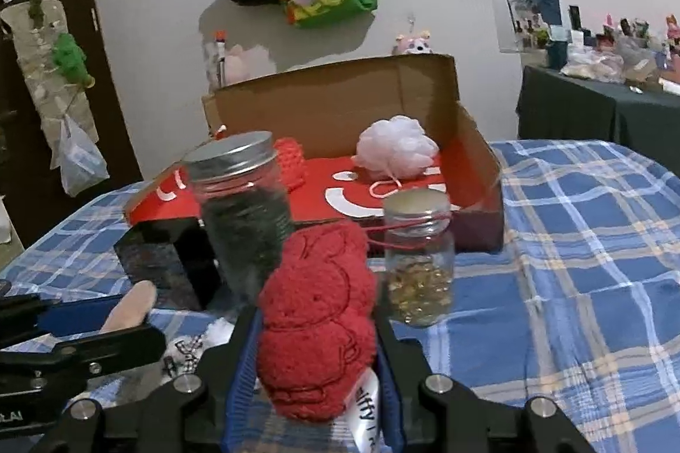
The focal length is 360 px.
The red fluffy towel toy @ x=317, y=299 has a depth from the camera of 0.104 meters.
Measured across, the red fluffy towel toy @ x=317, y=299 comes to 0.032 meters.
